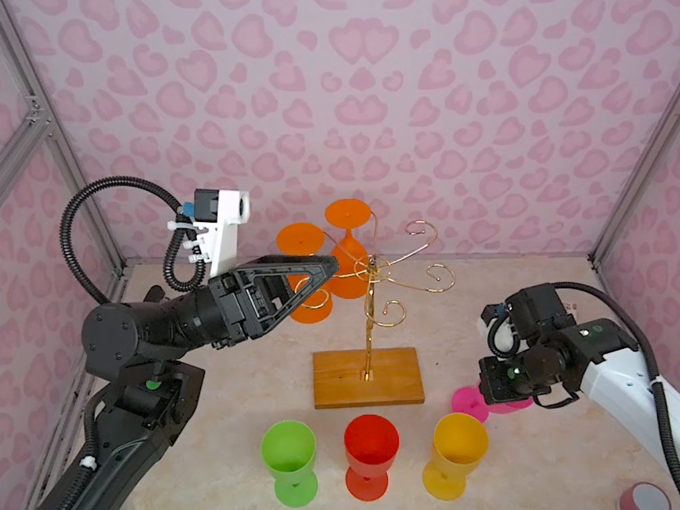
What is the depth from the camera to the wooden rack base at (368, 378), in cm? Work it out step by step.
True size ≈ 21.5 cm
Opposite edges: (314, 381), (421, 375)
Size in pixels = √((421 − 314)² + (381 − 375)²) = 107 px
Focal length ≈ 500 px
Distance from the camera = focal length × true size ÷ size in pixels = 500 × 21.5 ÷ 107 = 100.5 cm
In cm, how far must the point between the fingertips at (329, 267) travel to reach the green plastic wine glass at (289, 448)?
43.1
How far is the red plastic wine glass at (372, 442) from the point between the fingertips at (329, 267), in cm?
39.6
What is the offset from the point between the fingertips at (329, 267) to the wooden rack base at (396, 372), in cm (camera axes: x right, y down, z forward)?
13.0, 17.2, 52.1
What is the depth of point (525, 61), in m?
0.911
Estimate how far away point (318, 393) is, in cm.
97.5
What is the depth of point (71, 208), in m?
0.495
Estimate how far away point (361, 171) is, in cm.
108.1
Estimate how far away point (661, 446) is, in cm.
45.6
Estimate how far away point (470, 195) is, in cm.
113.7
